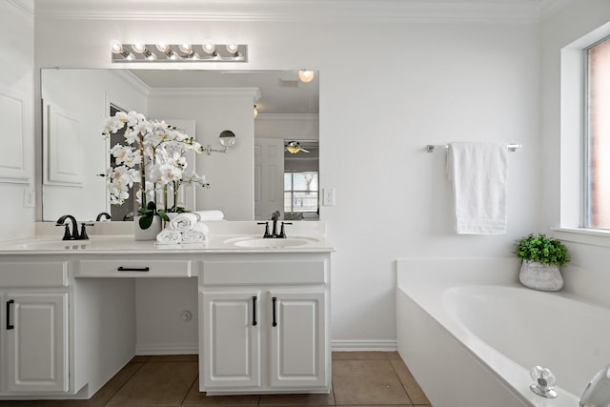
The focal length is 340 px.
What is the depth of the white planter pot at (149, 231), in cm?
203.2
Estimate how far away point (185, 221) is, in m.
1.873
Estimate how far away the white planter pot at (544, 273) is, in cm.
213.7
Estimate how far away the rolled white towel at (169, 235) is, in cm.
183.0
